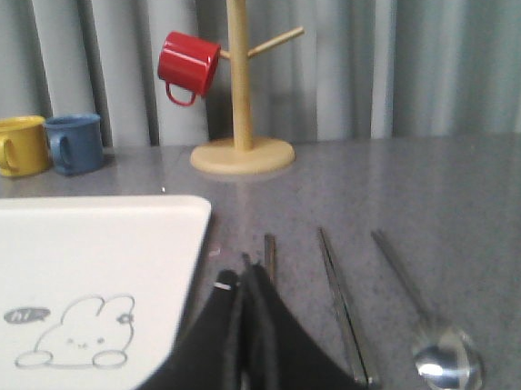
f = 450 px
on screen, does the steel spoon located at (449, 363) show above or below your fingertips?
The steel spoon located at (449, 363) appears below the fingertips in the picture.
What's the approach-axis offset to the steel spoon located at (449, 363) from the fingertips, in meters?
About 0.10m, forward only.
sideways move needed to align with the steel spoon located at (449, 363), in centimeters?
My estimate is 11cm right.
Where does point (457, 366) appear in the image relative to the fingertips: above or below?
Point (457, 366) appears below the fingertips in the image.
